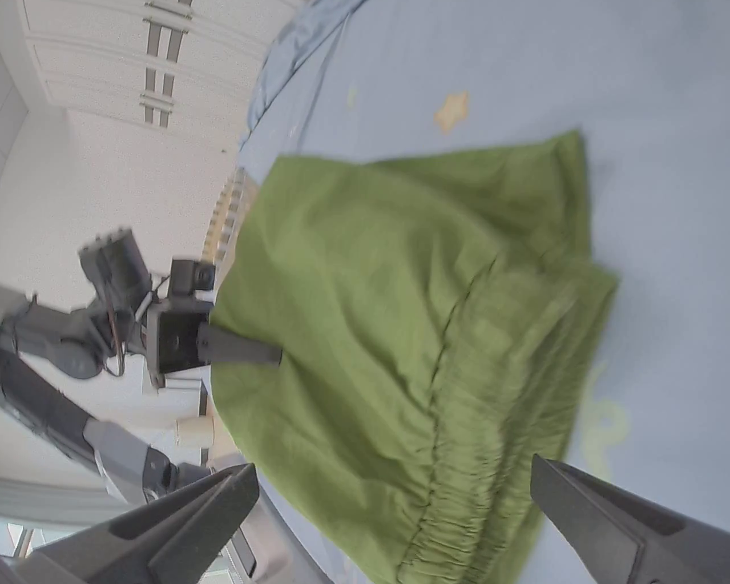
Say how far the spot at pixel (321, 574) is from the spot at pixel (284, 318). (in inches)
11.1 in
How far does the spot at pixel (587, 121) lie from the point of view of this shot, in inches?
4.9 in
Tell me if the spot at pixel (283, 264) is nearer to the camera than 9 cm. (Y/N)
N
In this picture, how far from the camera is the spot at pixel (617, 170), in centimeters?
11.0 cm
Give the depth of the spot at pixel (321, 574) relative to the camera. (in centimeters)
23.3 cm
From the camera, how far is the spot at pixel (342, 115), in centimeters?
37.9 cm
